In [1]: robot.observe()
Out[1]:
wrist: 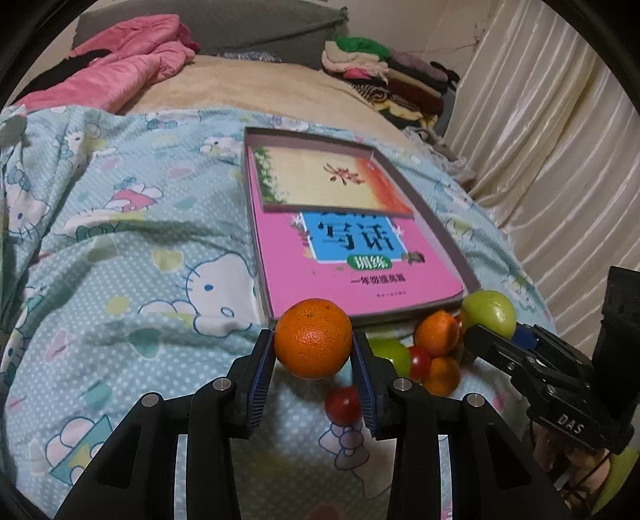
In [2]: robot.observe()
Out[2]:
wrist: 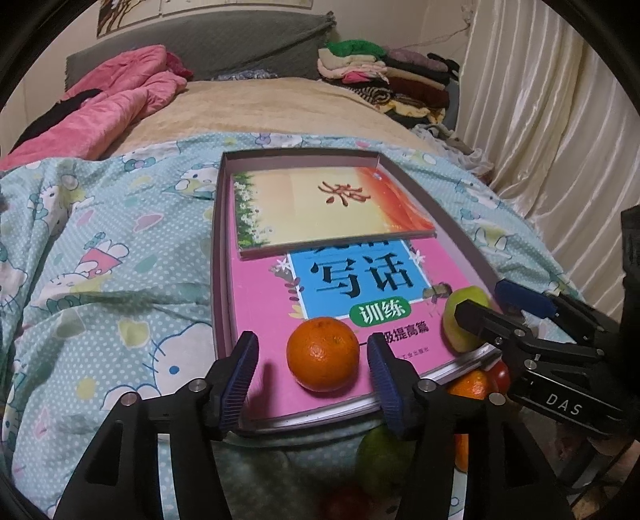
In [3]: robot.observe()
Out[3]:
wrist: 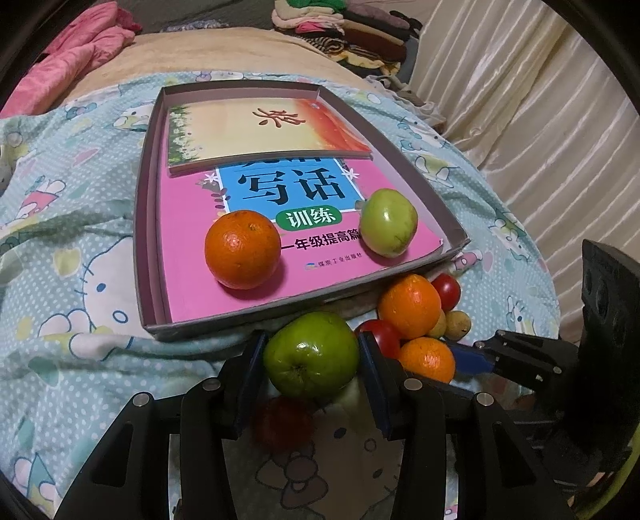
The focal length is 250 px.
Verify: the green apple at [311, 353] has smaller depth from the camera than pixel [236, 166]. Yes.
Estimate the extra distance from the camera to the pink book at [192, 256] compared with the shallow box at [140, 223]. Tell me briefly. Around 2.4 centimetres deeper.
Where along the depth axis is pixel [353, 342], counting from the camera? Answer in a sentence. The camera is 11.0 centimetres from pixel [353, 342].
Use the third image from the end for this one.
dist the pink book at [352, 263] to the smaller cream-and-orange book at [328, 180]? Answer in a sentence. I'd say 12.7 centimetres.
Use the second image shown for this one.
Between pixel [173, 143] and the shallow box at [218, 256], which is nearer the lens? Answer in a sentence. The shallow box at [218, 256] is nearer the lens.
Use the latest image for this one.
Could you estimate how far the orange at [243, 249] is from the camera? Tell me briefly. 10.9 centimetres or so.
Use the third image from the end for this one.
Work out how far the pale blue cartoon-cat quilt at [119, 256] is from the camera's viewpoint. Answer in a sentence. The pale blue cartoon-cat quilt at [119, 256] sits about 15.9 centimetres away.
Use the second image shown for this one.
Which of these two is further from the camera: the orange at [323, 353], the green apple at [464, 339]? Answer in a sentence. The green apple is the farther one.
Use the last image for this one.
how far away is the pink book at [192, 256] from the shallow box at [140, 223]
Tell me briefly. Looks like 3.8 centimetres.
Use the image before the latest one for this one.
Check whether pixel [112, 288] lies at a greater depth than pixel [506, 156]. No.
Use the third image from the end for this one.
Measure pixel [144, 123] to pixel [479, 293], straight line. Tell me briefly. About 48.1 centimetres, straight-line.
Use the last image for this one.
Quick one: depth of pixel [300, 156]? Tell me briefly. Around 21.0 centimetres.
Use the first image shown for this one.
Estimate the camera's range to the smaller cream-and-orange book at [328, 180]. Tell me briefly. Close to 29.5 centimetres.
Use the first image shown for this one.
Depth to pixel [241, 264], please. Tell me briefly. 19.7 centimetres from the camera.
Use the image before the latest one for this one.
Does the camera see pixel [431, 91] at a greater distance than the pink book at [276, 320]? Yes.
